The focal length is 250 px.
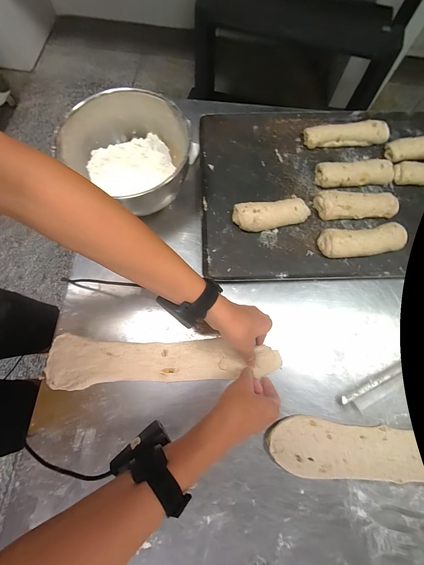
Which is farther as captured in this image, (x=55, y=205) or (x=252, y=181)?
(x=252, y=181)

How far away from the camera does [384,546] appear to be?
1.191 feet

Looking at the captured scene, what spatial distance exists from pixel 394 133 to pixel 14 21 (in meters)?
1.79

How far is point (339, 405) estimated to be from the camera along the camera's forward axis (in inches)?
16.44

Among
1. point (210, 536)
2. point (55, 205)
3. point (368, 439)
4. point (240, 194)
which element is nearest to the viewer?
point (55, 205)

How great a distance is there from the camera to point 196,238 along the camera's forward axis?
0.49 m

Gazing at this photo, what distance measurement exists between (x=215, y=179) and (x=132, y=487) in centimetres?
50.9

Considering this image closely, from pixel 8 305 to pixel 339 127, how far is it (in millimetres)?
796

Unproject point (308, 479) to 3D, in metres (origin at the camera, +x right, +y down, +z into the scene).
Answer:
(0.147, 0.301, 0.382)

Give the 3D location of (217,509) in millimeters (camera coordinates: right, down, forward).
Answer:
(9, 338, 373)

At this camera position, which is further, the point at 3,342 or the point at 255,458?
the point at 3,342

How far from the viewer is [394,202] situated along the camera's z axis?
0.49m

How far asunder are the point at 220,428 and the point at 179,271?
18.2 centimetres

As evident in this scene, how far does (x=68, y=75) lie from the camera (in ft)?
4.77

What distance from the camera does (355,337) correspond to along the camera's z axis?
0.46 m

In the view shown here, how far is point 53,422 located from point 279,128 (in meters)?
0.72

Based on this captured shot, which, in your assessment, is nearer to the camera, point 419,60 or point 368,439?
point 368,439

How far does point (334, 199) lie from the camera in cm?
48.3

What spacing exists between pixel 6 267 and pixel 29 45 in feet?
4.00

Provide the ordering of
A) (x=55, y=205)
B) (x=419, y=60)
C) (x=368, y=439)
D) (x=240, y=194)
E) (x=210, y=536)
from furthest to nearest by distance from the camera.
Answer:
(x=419, y=60) > (x=240, y=194) > (x=368, y=439) > (x=210, y=536) > (x=55, y=205)

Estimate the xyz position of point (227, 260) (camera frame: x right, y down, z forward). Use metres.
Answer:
(0.030, -0.043, 0.480)

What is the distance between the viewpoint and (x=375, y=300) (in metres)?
0.46

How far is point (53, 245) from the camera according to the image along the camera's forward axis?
4.013ft
